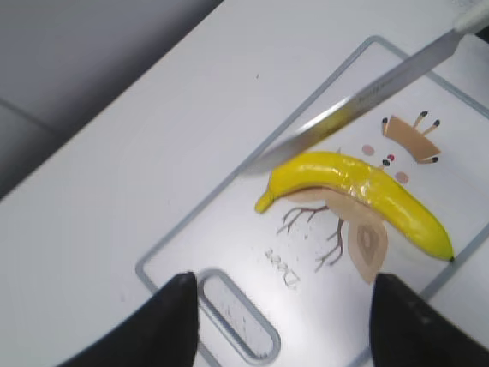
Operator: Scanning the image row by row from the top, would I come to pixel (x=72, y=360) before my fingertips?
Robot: No.
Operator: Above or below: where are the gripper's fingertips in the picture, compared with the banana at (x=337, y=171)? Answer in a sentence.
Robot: The gripper's fingertips appear below the banana at (x=337, y=171) in the picture.
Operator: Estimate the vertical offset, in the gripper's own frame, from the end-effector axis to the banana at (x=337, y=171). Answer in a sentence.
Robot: Go 4.5 cm down.
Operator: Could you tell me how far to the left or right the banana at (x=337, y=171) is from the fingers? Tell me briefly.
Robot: Estimate: 5.3 cm right.
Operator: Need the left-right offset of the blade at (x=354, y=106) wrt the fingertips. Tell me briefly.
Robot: Roughly 7.7 cm right for the blade at (x=354, y=106).
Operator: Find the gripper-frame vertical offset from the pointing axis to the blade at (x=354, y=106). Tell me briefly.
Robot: Target offset 0.4 cm up.
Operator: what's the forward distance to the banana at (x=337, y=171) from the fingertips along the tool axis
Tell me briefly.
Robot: Around 27.1 cm to go.
